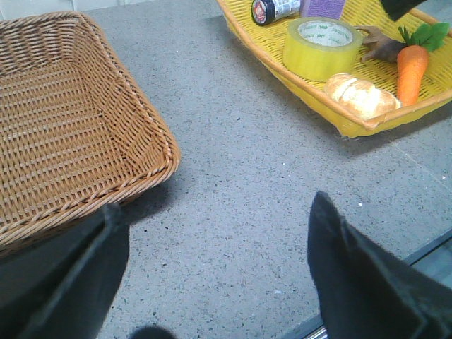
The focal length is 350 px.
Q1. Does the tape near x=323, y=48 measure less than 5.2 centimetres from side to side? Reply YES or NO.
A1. NO.

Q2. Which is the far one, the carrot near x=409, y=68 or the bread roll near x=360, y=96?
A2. The carrot is farther.

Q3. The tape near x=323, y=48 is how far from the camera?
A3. Looks like 48.5 centimetres.

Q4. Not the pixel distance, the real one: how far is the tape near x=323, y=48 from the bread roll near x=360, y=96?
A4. Around 11.3 centimetres.

